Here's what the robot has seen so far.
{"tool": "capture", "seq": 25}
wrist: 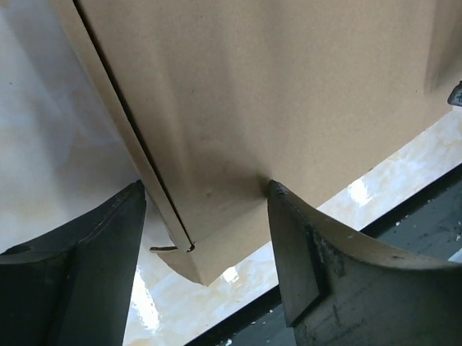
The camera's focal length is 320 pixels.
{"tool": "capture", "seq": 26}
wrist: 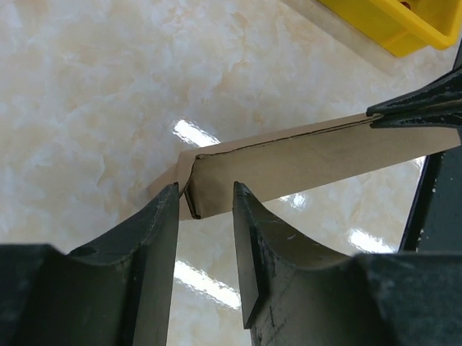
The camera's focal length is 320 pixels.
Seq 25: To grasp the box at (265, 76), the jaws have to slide right.
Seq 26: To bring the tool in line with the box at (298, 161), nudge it right.
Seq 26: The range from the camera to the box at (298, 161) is 177 mm.
